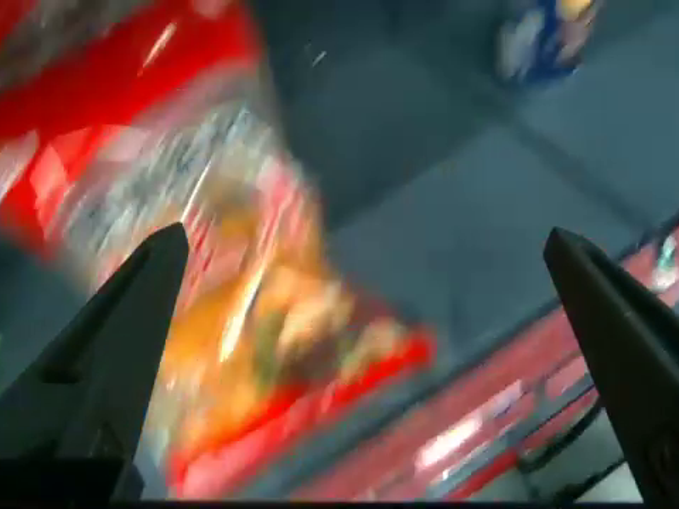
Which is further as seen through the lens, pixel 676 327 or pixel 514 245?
pixel 514 245

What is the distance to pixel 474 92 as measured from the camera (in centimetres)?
39.7

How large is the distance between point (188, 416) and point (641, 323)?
9.56 inches

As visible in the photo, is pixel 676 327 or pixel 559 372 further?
pixel 559 372

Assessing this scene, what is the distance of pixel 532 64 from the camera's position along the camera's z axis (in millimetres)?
379

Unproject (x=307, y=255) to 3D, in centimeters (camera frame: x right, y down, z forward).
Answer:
(-1.8, 0.1, 26.4)

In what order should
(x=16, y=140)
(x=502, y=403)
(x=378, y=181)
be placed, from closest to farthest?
(x=16, y=140)
(x=502, y=403)
(x=378, y=181)

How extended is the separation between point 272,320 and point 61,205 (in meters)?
0.13

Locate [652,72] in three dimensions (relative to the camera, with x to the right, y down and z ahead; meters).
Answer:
(0.244, -0.141, 0.372)

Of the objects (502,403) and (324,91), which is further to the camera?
(324,91)

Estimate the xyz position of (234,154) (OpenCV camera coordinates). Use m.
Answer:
(-0.059, -0.055, 0.263)

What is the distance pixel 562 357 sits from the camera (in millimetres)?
303

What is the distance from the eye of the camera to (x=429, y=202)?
0.35m

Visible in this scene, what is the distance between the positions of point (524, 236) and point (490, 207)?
33mm

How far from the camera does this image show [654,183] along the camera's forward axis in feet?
1.07

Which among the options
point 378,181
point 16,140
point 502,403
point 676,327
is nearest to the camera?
point 676,327

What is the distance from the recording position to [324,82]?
0.43 meters

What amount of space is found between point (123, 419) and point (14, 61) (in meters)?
0.28

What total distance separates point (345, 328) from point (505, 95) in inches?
9.86

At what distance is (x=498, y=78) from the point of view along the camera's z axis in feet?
1.31

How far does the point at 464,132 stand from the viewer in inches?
14.93

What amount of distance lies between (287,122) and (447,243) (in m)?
0.19

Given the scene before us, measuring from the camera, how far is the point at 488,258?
323 mm
